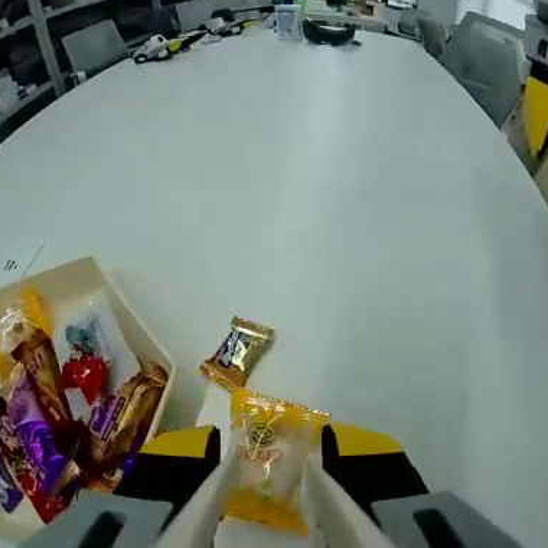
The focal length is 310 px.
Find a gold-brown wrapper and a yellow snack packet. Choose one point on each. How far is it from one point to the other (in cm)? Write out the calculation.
Gold-brown wrapper: at (248, 341), depth: about 18.0 cm
Yellow snack packet: at (277, 431), depth: about 14.2 cm
Offset in the image plane: about 4.4 cm
Depth offset = 18.0 - 14.2 = 3.8 cm
Total distance = sqrt(offset in the image plane^2 + depth offset^2) = sqrt(4.4^2 + 3.8^2) = 5.8 cm
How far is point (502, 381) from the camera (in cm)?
15.7
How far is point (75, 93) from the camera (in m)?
0.651
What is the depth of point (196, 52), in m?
0.713
